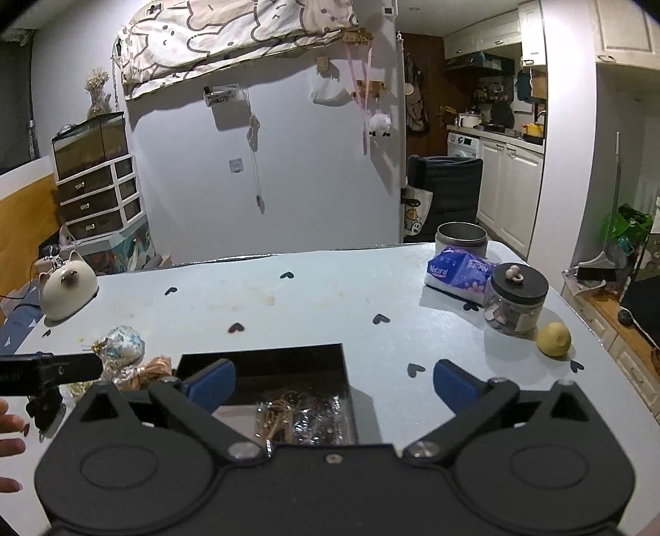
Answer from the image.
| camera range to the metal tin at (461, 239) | 59.8 centimetres |
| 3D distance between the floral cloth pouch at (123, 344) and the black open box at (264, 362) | 26.0 centimetres |
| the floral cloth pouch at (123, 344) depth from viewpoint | 39.7 centimetres |
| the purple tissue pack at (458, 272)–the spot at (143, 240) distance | 126.9 centimetres |
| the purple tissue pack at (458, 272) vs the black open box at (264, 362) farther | the purple tissue pack |
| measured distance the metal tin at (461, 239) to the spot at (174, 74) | 116.1 centimetres |
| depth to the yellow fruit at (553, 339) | 35.8 centimetres |
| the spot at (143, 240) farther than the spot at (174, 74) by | 31.5 centimetres |
